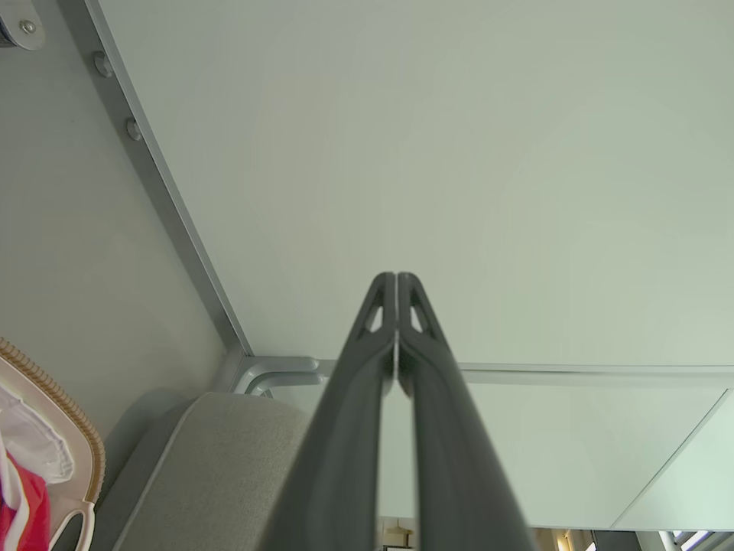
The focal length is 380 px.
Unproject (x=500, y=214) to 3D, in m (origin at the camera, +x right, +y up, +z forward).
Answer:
(0.216, 0.099, 0.588)

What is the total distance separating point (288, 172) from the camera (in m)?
0.597

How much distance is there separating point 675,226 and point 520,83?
342mm

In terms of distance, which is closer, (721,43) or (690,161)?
(721,43)

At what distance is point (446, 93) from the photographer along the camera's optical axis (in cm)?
48.7

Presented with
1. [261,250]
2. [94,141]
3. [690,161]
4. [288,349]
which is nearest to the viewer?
[690,161]

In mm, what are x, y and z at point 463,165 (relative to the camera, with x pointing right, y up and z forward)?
(146, 166, 547)

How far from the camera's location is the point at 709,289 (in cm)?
60.4

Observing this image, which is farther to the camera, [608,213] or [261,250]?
[261,250]

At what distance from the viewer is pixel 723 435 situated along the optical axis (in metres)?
0.833

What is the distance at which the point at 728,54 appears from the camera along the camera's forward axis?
0.398 m

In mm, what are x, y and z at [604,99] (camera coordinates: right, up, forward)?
(310, 230, 455)

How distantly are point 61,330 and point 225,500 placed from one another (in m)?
0.328

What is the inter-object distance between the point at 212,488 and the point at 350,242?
0.432 m

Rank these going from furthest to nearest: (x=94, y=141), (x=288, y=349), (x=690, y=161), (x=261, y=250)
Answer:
(x=288, y=349) > (x=261, y=250) > (x=94, y=141) > (x=690, y=161)

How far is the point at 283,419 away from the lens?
25.89 inches

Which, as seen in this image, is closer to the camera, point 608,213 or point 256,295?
point 608,213

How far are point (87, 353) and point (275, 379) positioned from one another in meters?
0.442

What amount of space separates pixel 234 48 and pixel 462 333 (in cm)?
63.6

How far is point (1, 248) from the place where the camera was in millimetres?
441

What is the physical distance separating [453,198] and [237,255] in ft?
1.368

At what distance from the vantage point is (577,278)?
64.1 cm

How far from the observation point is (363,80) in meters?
0.495
